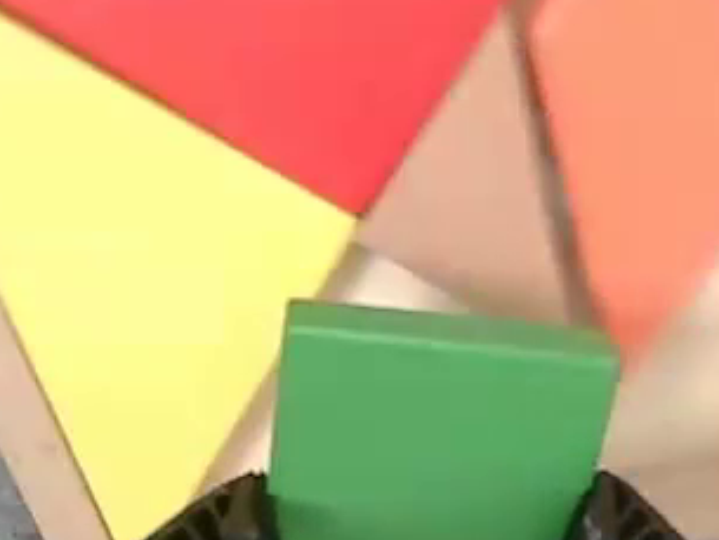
### Camera-to-green square near (442, 463) range in centimeters?
12.0 cm

### How far off is the green square near (442, 463) from pixel (182, 20) in centimeters?
6.0 cm

### Pixel (15, 501) vs pixel (182, 20): is the first one farther from the camera?
Yep

### How far away does pixel (180, 380) sit from the point where this was shot in centimeters?
14.7 cm

